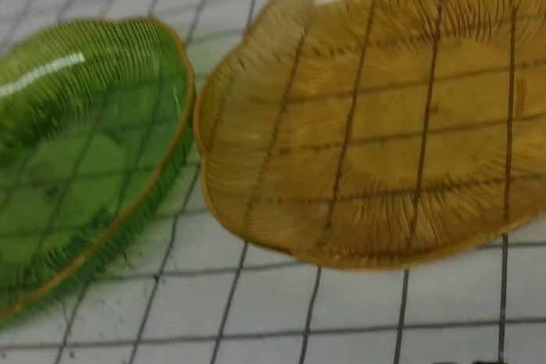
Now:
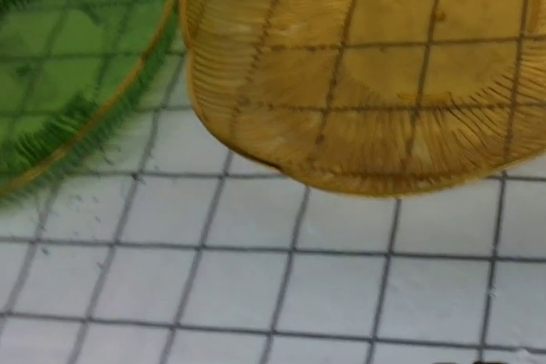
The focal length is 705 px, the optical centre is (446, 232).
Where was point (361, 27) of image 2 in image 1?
[361, 125]
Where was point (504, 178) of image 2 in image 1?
[505, 245]
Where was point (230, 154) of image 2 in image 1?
[244, 248]
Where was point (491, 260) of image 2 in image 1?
[500, 324]
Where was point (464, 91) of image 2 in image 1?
[462, 171]
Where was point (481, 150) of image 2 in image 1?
[480, 222]
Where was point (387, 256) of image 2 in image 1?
[399, 329]
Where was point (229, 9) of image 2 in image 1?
[241, 119]
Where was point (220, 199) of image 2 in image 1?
[236, 291]
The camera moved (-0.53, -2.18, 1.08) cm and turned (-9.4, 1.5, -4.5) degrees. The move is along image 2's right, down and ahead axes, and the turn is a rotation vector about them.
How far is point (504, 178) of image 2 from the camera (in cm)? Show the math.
Same point in image 1: (505, 245)
Lens distortion: small
Corrected for the turn = (505, 245) rotated by (9.4, -1.5, 4.5) degrees = (490, 133)
Shift in y = 133 − 178 = -45 px
Pixels from centre = 133 − 232 = -99 px
Depth = (focal length × move down − pixels from centre × move ahead) / shift = (705 × (-2.18) − (-99) × 1.08) / (-45) = (-1536.9 − (-106.92)) / (-45) = -1429.98 / (-45) = 31.8 cm
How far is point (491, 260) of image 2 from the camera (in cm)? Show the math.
Same point in image 1: (500, 324)
Lens distortion: small
Corrected for the turn = (500, 324) rotated by (9.4, -1.5, 4.5) degrees = (478, 211)
Shift in y = 211 − 260 = -49 px
Pixels from centre = 211 − 232 = -21 px
Depth = (focal length × move down − pixels from centre × move ahead) / shift = (705 × (-2.18) − (-21) × 1.08) / (-49) = (-1536.9 − (-22.68)) / (-49) = -1514.22 / (-49) = 30.9 cm
